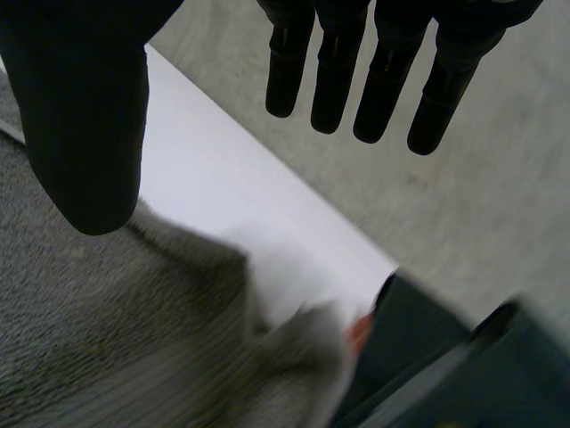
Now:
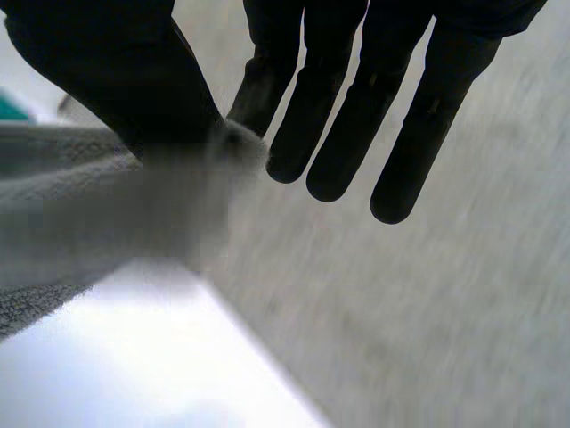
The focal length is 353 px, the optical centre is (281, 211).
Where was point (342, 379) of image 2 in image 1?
[384, 175]
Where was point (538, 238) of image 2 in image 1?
out of view
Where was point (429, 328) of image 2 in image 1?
[505, 91]
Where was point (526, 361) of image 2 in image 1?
out of view
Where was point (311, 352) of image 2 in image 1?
[345, 148]
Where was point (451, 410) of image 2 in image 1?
[522, 192]
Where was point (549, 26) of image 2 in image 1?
out of view
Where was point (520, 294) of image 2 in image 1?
out of view
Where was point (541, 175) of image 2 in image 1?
out of view
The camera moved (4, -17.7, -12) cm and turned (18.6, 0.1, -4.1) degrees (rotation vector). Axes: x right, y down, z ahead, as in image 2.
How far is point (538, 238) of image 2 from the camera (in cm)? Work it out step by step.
Same point in image 1: out of view, so can't triangulate
Estimated depth ~ 51.8 cm
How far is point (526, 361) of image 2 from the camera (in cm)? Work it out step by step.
Same point in image 1: out of view, so can't triangulate
Estimated depth ~ 52.2 cm
